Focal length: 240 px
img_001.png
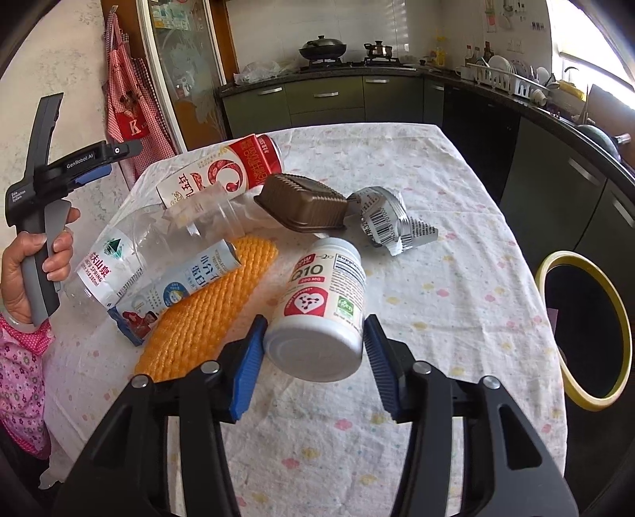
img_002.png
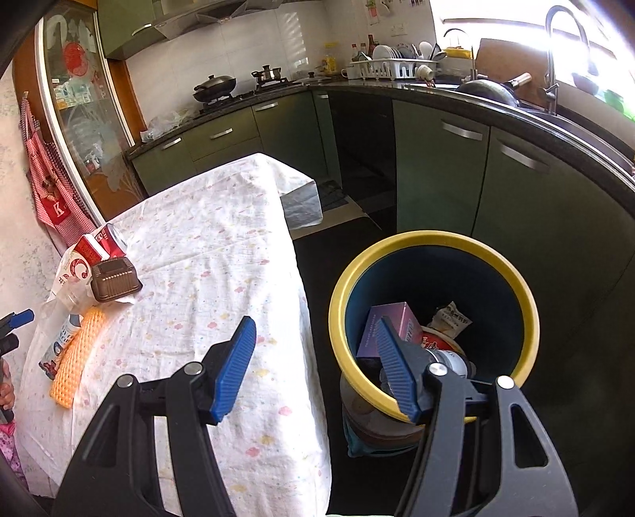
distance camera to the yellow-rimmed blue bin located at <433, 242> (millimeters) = 287
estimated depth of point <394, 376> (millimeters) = 84
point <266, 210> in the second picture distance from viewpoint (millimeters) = 311
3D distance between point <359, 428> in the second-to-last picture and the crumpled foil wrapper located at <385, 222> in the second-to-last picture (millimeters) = 144
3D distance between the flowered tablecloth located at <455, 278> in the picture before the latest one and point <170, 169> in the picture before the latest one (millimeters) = 504
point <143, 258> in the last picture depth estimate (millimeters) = 301
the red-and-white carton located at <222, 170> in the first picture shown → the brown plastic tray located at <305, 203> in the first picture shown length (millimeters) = 105
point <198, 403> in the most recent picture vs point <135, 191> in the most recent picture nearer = point <198, 403> in the most recent picture
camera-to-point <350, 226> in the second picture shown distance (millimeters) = 1360
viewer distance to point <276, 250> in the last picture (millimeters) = 254
